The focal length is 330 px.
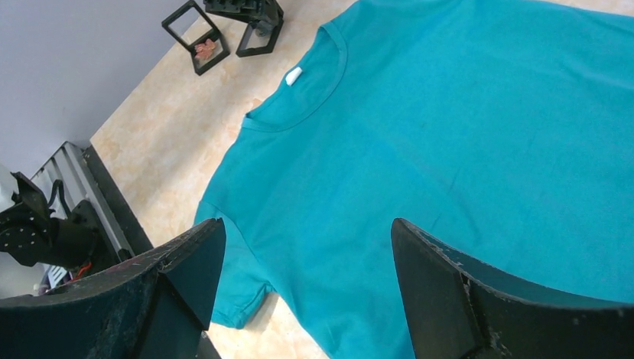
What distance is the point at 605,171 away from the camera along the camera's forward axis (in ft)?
0.882

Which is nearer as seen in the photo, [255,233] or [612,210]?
[612,210]

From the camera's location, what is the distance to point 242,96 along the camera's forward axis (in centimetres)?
50.4

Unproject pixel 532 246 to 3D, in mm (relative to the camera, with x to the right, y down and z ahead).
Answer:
(176, 54, 268)

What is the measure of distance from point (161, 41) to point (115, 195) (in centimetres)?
36.1

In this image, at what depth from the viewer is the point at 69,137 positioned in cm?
67.9

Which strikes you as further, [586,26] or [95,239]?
[95,239]

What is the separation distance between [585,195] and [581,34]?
17.2 centimetres

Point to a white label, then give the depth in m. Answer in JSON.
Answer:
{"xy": [294, 76], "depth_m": 0.455}

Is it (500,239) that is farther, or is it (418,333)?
(500,239)

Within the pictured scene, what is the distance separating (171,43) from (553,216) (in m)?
0.757

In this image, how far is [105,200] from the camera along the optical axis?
0.550 m

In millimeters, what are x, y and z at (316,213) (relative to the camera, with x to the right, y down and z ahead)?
(-1, 37, 362)

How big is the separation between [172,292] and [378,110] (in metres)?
0.334

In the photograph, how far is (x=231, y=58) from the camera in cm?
56.1

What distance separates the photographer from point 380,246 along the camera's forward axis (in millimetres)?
319

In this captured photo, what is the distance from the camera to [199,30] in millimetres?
648

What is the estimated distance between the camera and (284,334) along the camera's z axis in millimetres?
323
